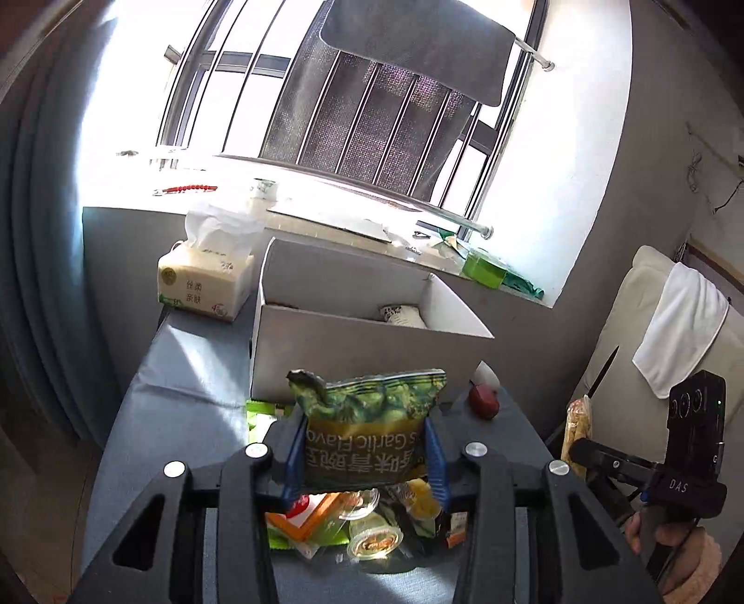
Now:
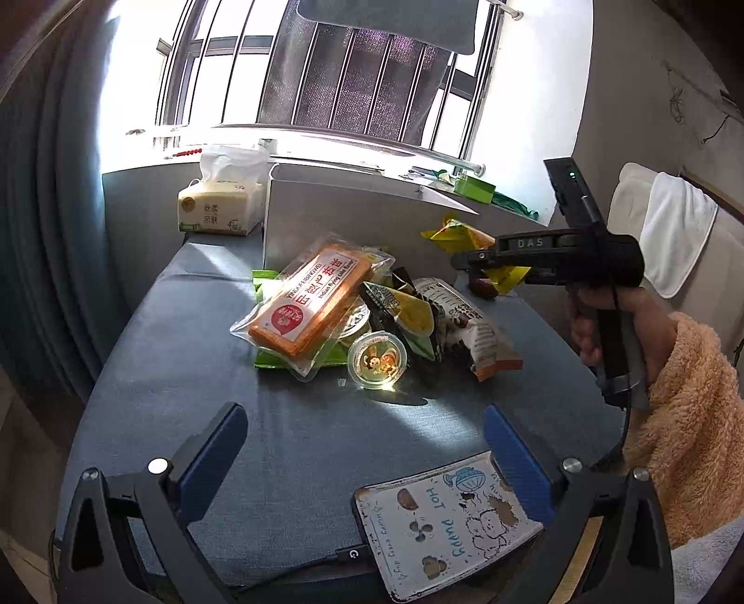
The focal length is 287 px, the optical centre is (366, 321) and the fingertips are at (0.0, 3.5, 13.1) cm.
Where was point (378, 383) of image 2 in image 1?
[373, 555]
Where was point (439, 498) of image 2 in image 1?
out of view
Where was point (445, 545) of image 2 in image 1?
out of view
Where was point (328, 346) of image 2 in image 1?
[332, 530]
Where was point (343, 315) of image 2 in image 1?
[351, 498]
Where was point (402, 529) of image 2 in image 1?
out of view
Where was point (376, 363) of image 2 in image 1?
[374, 546]
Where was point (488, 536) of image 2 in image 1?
out of view
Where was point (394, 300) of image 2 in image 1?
[409, 492]
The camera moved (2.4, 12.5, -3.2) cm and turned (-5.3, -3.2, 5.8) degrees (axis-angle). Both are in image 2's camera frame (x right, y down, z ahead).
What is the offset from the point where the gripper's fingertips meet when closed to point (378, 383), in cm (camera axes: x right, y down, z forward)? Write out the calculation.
Match in image 1: (373, 555)
Lens distortion: too large to triangulate
Depth ≈ 22.2 cm
Right of the camera = (x − centre x) × depth / focal length = (378 − 366) × 22.2 / 287 = 0.9 cm
Down from the camera = (y − centre y) × depth / focal length = (383 − 321) × 22.2 / 287 = 4.8 cm
From the fingertips = (right, down, depth) − fingertips = (0.9, 4.8, 22.2) − (0.0, 3.5, 13.1) = (0.9, 1.3, 9.1) cm
Is that point where the fingertips would close? no
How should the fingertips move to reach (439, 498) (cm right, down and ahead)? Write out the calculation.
Match in image 1: out of view, so can't triangulate
Depth ≈ 14.3 cm
Right of the camera ≈ 4.3 cm
Down from the camera ≈ 10.5 cm
From the fingertips = (right, down, depth) − fingertips = (4.3, 10.5, 14.3) − (0.0, 3.5, 13.1) = (4.3, 7.0, 1.2) cm
Is that point where the fingertips would close? no
